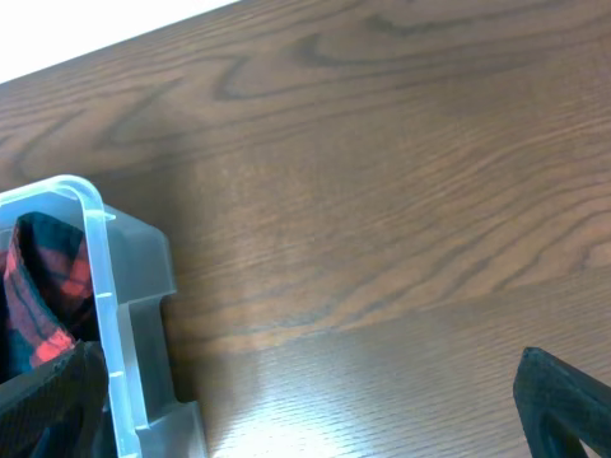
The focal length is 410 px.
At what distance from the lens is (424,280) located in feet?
1.20

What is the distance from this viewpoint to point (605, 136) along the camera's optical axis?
1.167 ft

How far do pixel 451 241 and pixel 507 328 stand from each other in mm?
88

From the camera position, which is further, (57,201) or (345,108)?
(345,108)

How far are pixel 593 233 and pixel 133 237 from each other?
0.39 metres

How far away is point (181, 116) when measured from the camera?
42.2cm

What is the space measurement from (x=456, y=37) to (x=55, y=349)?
0.41 m

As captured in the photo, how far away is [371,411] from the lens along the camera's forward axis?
35.8 cm

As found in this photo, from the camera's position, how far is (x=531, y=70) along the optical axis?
0.37 metres

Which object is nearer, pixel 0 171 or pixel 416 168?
pixel 416 168

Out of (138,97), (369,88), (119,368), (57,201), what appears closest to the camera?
(119,368)

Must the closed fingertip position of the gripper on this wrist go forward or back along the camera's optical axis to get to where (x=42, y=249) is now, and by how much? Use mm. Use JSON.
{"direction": "forward", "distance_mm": 170}

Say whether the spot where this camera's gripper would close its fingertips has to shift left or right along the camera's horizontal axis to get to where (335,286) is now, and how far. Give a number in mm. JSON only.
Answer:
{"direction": "right", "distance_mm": 26}

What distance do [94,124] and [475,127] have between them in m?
0.38

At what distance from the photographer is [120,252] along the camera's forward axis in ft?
0.96

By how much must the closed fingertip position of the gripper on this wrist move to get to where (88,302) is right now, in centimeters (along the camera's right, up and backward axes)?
(-14.4, -1.4, -17.8)

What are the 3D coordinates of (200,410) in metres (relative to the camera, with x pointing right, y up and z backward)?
(-0.097, -0.168, -0.382)

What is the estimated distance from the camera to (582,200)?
352mm

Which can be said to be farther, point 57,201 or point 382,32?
point 382,32

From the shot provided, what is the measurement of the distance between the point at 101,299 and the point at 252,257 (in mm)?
151

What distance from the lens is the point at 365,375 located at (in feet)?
1.19

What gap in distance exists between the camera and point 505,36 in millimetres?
380

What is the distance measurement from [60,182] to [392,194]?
265 mm

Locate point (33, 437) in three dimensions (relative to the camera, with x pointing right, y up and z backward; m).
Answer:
(-0.047, -0.036, -0.071)

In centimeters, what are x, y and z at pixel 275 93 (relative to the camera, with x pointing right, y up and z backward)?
(-2.9, 13.4, -40.9)

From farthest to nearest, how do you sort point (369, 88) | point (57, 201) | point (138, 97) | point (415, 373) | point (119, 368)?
point (138, 97) > point (369, 88) > point (415, 373) > point (57, 201) > point (119, 368)

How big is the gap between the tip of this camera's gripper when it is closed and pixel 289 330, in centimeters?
29.0
